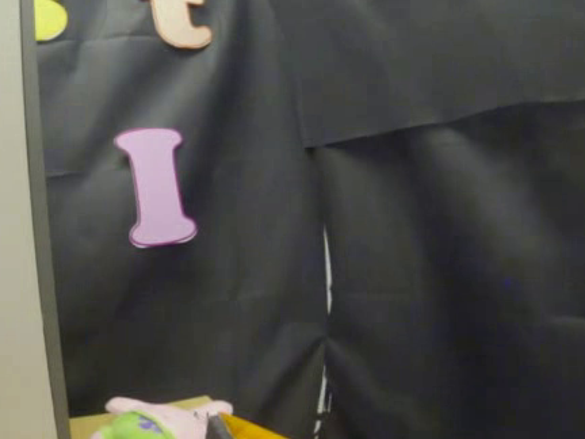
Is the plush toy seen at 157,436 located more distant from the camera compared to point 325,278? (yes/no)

No.

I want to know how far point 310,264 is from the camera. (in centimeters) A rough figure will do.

118

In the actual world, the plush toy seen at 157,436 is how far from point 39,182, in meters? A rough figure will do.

0.52

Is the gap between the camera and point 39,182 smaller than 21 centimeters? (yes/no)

No.

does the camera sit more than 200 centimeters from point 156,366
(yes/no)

No.

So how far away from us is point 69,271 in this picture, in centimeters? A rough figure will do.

84

